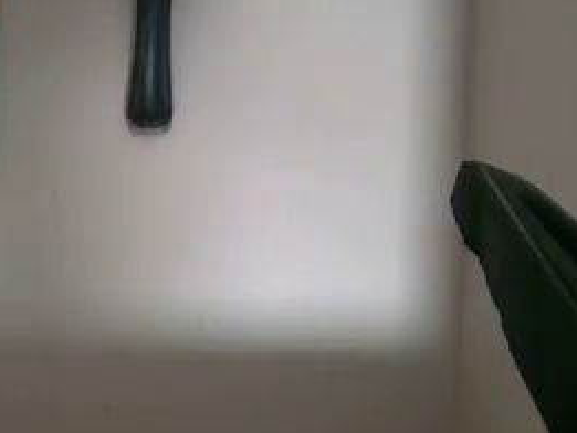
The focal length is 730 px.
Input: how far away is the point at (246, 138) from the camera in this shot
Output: 363 millimetres.
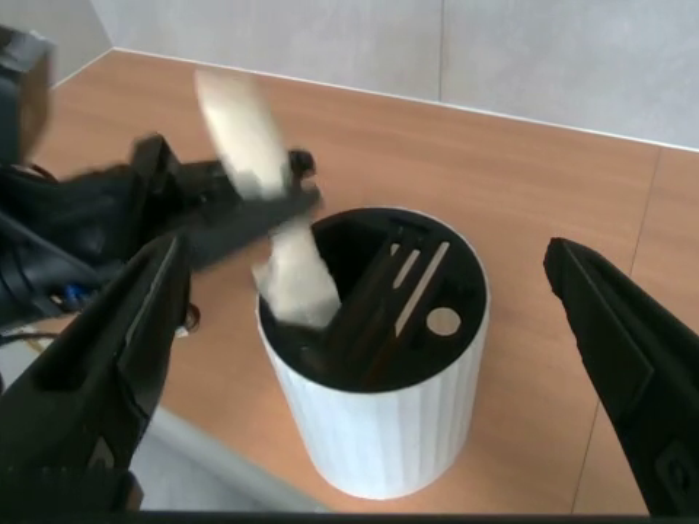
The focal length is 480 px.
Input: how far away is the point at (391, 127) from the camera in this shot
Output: 773 millimetres.
